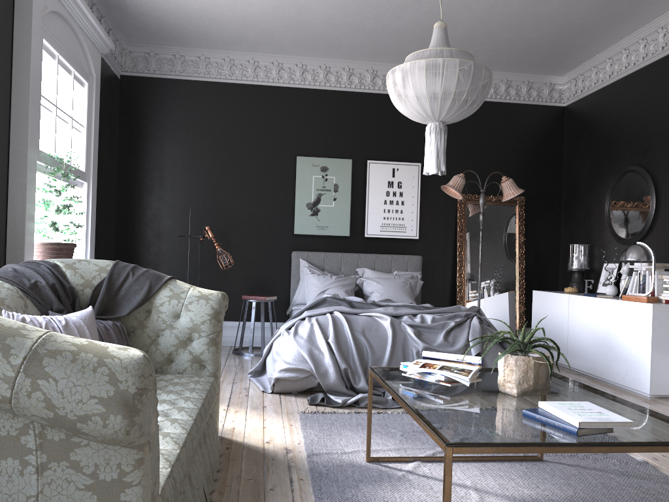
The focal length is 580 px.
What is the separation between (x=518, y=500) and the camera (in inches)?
115

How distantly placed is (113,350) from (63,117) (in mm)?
4604

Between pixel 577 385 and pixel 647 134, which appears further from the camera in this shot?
pixel 647 134

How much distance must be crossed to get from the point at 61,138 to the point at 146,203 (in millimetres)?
2413

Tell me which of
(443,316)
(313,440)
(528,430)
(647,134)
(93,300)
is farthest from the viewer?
(647,134)

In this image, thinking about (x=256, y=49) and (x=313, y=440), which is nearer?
(x=313, y=440)

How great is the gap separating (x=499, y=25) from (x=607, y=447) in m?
5.67

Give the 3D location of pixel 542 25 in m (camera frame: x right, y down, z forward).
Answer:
(2.34, -2.66, 6.50)

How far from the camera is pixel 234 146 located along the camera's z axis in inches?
306

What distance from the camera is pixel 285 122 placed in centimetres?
786

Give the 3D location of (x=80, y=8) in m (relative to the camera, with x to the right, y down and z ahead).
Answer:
(-2.31, -2.31, 5.27)

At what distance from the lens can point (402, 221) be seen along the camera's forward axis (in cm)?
801

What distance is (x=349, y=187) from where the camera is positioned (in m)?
7.91

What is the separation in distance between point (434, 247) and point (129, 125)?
443 cm

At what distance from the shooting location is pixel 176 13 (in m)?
6.52

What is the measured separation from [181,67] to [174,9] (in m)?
1.27

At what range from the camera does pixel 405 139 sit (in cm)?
806

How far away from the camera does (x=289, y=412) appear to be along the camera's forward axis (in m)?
4.46

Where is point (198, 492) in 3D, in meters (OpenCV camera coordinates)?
(-0.60, 1.03, 2.58)

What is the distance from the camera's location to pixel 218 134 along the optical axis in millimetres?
7742

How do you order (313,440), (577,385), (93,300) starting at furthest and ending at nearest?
(313,440) > (93,300) > (577,385)

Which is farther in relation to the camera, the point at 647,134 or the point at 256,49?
the point at 256,49

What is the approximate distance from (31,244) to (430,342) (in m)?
3.43
